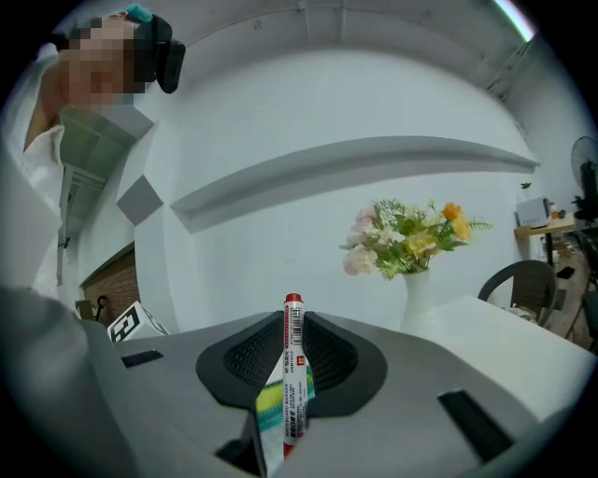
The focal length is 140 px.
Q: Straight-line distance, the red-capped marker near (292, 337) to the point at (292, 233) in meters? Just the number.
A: 0.586
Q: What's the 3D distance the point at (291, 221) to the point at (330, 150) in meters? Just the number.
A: 0.382
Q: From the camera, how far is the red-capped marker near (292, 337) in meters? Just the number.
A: 0.100
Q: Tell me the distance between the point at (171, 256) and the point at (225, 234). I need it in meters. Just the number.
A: 0.316
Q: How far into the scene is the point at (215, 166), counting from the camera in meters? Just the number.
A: 0.588
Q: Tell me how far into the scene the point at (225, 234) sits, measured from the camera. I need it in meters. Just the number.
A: 0.723
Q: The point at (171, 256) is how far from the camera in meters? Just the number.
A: 0.596
